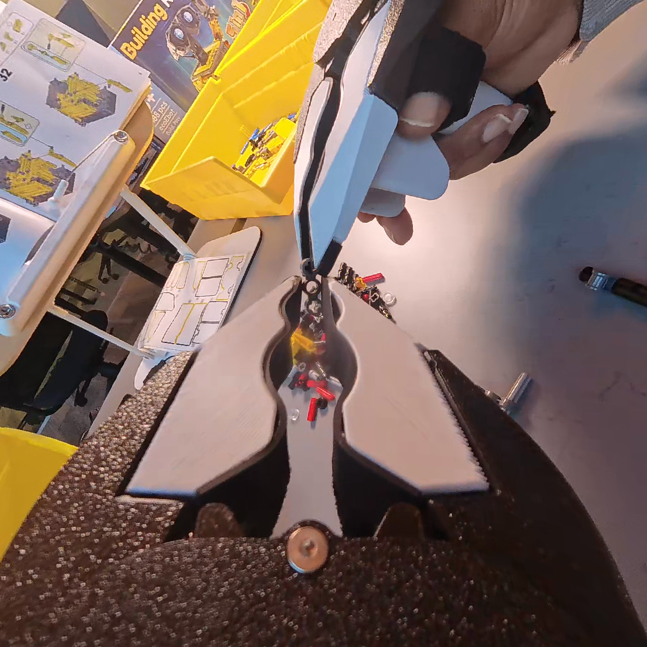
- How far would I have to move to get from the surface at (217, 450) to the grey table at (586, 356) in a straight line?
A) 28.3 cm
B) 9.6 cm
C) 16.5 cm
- C
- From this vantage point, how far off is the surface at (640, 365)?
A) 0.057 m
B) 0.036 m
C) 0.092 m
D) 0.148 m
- D
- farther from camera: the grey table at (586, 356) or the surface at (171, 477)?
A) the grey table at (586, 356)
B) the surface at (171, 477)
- A
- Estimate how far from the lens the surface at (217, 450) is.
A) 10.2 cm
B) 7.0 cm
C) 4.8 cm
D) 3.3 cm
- B
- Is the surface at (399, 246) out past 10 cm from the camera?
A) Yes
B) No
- A
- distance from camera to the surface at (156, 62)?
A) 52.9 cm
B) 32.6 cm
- A
